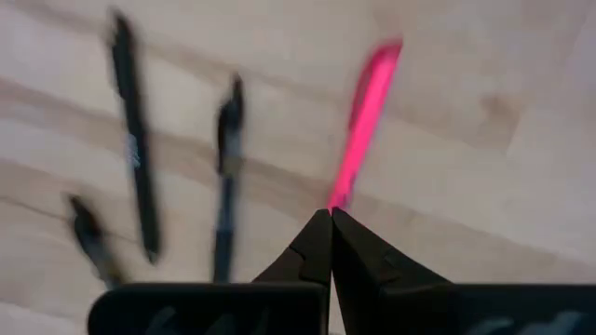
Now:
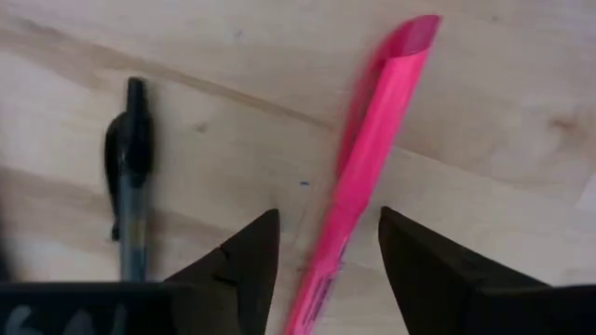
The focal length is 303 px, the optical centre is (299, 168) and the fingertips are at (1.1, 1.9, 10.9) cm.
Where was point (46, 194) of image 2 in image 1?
[179, 145]
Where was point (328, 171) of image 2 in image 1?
[343, 128]
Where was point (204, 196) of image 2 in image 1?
[272, 147]
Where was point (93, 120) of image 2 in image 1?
[210, 102]
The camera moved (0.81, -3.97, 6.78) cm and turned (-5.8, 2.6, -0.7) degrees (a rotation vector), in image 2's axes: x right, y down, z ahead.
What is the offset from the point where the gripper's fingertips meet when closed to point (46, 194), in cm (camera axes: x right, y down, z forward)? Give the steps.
Match in image 1: (179, 145)
Lens distortion: small
Without the rotation = (179, 145) rotated by (5.8, -2.6, 0.7) degrees = (162, 111)
Parallax in x = 162 − 46 = 116 px
Pixels from centre = 162 − 299 = -137 px
Depth = (focal length × move right − pixels from centre × move ahead) / parallax = (303 × 0.81 − (-137) × 6.78) / 116 = (245.43 − (-928.86)) / 116 = 1174.29 / 116 = 10.1 cm
Right of the camera ≈ -8.6 cm
Down from the camera ≈ 0.9 cm
From the fingertips = (right, down, depth) − fingertips = (-8.6, 0.9, 10.1) − (1.1, 1.9, 10.9) = (-9.7, -1.0, -0.8) cm
Between the fingers? no
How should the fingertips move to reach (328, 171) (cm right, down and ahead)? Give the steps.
Match in image 1: (343, 128)
Lens distortion: small
Without the rotation = (343, 128) rotated by (5.8, -2.6, 0.7) degrees = (330, 97)
Parallax in y = 97 − 171 = -74 px
Pixels from centre = 97 − 168 = -71 px
Depth = (focal length × move down − pixels from centre × move ahead) / parallax = (303 × (-3.97) − (-71) × 6.78) / (-74) = (-1202.91 − (-481.38)) / (-74) = -721.53 / (-74) = 9.8 cm
Right of the camera = (x − centre x) × depth / focal length = (328 − 299) × 9.8 / 303 = 0.9 cm
Down from the camera = (y − centre y) × depth / focal length = (171 − 168) × 9.8 / 303 = 0.1 cm
From the fingertips = (right, down, depth) − fingertips = (0.9, 0.1, 9.8) − (1.1, 1.9, 10.9) = (-0.2, -1.8, -1.1) cm
Between the fingers? no
